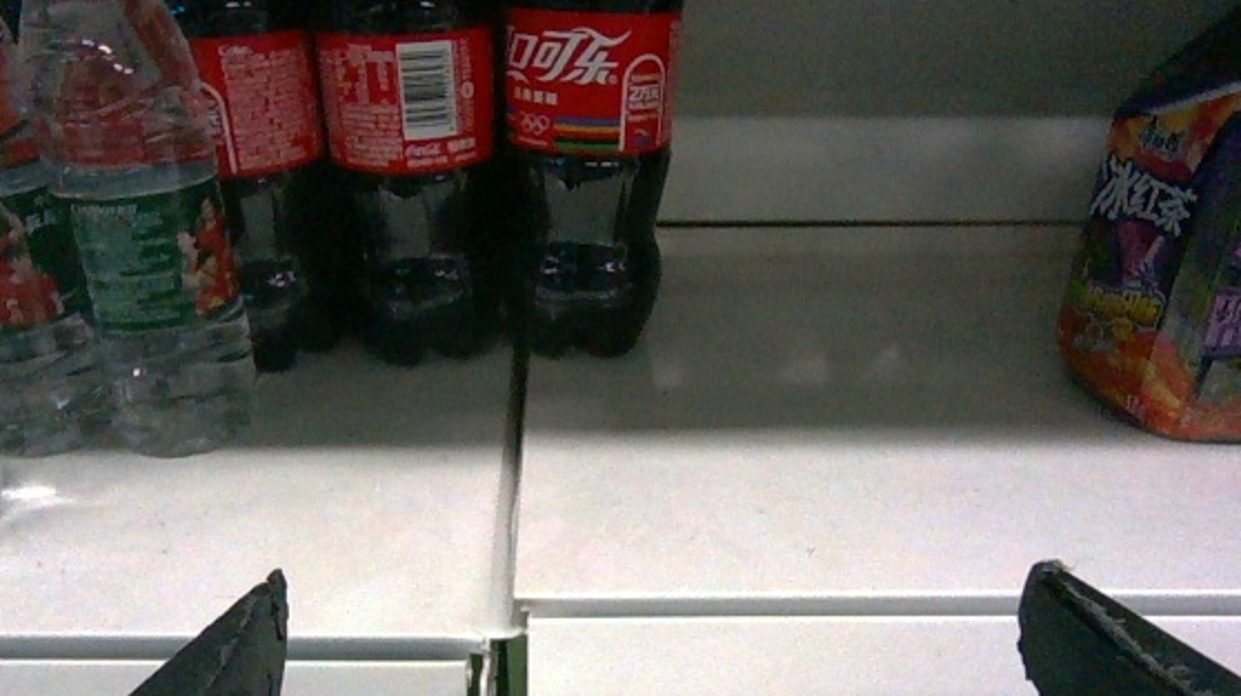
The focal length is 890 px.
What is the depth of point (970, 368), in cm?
44.0
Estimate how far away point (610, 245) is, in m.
0.42
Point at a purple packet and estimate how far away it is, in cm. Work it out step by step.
Pixel: (1168, 252)
Edge pixels: (1157, 70), (1157, 432)
Size in pixels = 432 - 70 = 362 px
Real size: about 15.5 cm
Depth = focal length * real size / size in pixels = 890 * 15.5 / 362 = 38.1 cm
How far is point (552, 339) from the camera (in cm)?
44.1
